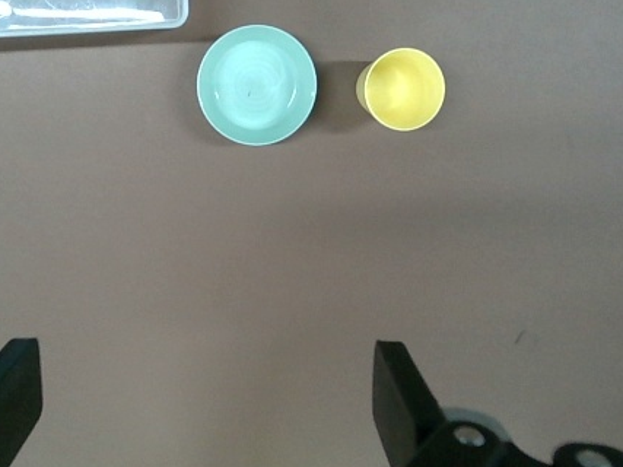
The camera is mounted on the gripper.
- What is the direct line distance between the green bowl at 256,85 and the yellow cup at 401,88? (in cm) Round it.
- Best guess: 15 cm.
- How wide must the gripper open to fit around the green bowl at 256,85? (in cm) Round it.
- Looks like 12 cm.
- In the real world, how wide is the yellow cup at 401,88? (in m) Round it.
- Best guess: 0.09 m.
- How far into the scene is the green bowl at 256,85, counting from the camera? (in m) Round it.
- Maybe 0.61 m.
